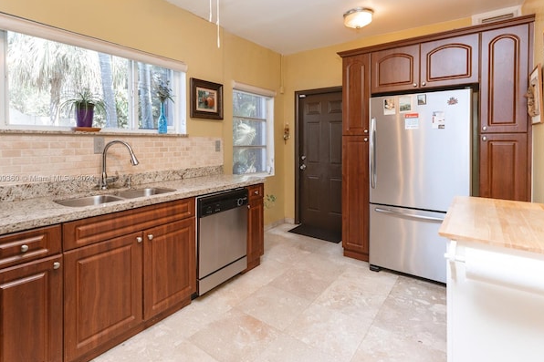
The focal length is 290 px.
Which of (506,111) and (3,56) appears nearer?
(3,56)

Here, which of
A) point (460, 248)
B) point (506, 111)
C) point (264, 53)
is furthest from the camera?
point (264, 53)

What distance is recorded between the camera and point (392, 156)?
2.74 meters

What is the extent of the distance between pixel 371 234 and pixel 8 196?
2898 millimetres

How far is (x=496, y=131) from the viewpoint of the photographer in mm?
2407

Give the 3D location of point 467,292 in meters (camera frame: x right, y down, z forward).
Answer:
(0.88, 0.50, 1.33)

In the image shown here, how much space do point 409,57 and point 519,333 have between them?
2316mm

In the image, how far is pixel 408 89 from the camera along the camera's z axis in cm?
276

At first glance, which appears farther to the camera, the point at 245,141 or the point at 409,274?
the point at 245,141

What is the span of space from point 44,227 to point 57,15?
1529 mm

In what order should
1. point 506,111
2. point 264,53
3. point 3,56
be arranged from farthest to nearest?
1. point 264,53
2. point 506,111
3. point 3,56

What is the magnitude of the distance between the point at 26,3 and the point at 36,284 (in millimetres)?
1759

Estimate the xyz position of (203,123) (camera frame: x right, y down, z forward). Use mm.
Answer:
(-744, -621, 3144)

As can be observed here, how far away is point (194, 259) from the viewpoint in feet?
7.39

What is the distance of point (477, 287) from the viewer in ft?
4.31

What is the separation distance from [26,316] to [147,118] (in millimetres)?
1825

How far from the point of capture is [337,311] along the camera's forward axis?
2.21 meters

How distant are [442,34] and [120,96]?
283cm

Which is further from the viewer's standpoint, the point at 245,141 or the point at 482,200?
the point at 245,141

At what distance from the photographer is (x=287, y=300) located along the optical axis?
93.3 inches

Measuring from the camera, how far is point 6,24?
178 cm

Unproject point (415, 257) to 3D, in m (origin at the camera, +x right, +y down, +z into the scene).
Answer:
(1.31, 0.70, 2.69)

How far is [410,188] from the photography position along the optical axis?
105 inches
